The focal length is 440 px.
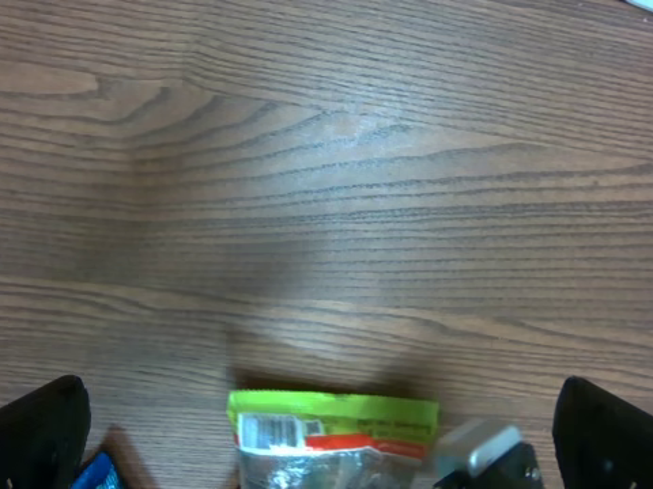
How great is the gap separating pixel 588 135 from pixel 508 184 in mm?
64

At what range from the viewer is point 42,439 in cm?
7.7

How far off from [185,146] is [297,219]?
79mm

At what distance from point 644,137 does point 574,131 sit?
52 mm

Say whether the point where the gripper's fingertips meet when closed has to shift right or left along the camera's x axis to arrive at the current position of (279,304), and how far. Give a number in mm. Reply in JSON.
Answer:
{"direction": "left", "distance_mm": 27}

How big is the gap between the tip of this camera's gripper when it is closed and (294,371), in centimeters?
20.5

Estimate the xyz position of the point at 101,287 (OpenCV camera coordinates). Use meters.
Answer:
(-0.137, 0.026, 0.265)

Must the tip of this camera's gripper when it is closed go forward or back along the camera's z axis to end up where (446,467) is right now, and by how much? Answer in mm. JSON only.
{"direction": "forward", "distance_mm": 124}

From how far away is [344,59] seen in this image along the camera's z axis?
0.264 metres

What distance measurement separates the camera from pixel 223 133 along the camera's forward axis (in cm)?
26.1

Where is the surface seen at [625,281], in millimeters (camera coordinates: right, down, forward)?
(214, 27, 319)

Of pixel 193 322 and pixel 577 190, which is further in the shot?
pixel 577 190

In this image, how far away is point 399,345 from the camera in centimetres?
30.1

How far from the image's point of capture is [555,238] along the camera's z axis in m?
0.305

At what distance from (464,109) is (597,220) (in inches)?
4.91

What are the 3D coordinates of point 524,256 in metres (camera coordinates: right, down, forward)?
(0.135, 0.008, 0.304)

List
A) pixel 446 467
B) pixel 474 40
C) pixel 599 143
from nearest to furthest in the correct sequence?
pixel 446 467, pixel 474 40, pixel 599 143

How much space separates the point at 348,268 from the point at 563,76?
18.6 cm

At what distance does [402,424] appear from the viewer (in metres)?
0.299

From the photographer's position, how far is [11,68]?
0.779 feet

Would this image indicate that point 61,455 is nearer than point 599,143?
Yes

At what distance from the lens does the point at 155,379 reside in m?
0.279

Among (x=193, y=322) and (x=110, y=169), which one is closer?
(x=110, y=169)

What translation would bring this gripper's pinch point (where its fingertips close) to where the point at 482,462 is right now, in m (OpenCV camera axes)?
(0.078, 0.070, 0.116)

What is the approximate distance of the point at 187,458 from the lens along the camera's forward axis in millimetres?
292

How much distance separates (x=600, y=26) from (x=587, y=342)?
215 mm

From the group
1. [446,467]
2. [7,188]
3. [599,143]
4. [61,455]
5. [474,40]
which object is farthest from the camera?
[599,143]
